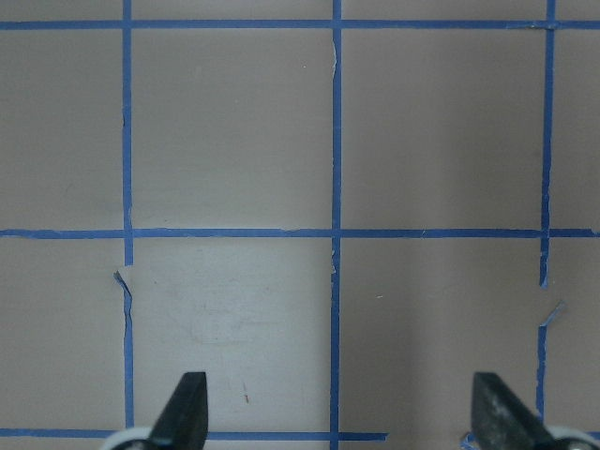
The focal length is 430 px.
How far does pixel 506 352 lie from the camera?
0.51 m

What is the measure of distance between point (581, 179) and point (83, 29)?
1.954ft

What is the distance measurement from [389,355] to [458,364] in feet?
0.27

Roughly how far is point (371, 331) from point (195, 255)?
0.22 m

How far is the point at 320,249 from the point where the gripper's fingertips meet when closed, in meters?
0.34

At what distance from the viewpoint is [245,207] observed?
1.638ft

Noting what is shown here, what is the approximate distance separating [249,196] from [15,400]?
0.37m

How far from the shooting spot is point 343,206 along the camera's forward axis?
49.9 cm

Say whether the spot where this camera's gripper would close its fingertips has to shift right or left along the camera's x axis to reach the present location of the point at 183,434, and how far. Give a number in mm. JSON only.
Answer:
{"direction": "left", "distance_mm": 45}

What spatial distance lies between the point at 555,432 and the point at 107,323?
0.54 metres

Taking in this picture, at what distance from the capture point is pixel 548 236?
19.73 inches

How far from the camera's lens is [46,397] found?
0.51m

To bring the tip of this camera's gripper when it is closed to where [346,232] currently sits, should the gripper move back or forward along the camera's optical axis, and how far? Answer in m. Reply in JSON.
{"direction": "forward", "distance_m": 0.340}

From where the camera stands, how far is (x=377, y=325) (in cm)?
50.5

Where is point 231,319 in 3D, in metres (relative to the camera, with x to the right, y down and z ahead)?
(-0.085, 0.111, 0.505)

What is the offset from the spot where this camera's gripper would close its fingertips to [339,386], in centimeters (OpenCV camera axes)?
(3.0, 13.2, 34.7)

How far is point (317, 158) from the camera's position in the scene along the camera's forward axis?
49.7 cm

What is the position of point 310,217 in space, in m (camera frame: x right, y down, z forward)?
(0.008, -0.007, 0.500)

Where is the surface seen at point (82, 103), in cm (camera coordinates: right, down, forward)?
(-25.3, -13.8, 49.5)

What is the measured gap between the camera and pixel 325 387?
50.8cm

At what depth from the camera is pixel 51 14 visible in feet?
1.61

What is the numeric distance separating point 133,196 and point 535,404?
0.53 metres
